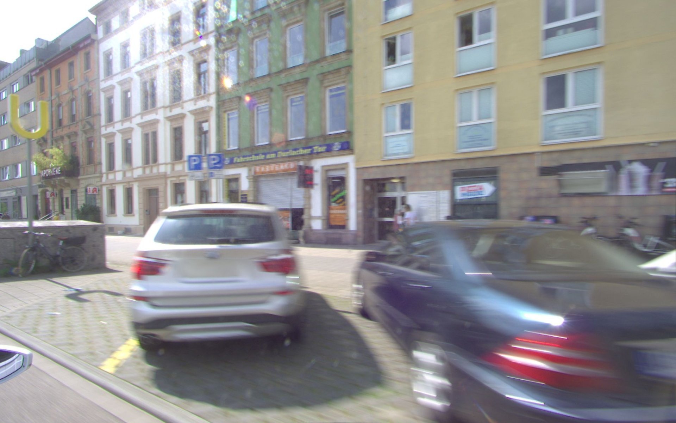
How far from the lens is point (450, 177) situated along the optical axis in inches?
513

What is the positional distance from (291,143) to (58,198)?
28.6 meters

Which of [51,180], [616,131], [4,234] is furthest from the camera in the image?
[51,180]

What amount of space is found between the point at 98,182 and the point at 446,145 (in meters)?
28.0

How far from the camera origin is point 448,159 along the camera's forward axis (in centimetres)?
1294

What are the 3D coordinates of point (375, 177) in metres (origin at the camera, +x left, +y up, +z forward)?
(-1.57, 1.66, 14.71)

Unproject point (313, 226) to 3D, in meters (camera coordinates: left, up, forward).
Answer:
(1.21, -0.38, 16.68)

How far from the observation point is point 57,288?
7350 millimetres

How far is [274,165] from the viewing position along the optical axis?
1765 cm

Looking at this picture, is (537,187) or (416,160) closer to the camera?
(537,187)

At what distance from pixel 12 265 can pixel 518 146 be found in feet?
49.7

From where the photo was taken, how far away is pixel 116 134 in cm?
2661

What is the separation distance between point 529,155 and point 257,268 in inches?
441

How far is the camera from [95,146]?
28344mm

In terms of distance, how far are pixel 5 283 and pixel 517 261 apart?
10066mm

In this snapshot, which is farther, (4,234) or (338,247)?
(338,247)

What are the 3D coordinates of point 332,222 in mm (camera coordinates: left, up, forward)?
(278, -207, 16400)

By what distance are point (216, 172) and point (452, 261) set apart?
8272 millimetres

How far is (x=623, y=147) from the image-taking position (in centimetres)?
1031

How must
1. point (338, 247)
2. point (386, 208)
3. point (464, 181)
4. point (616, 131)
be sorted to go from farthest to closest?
1. point (386, 208)
2. point (338, 247)
3. point (464, 181)
4. point (616, 131)

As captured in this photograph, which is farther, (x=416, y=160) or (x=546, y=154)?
(x=416, y=160)

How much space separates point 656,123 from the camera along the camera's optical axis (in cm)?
984

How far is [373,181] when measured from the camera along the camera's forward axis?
15917 millimetres
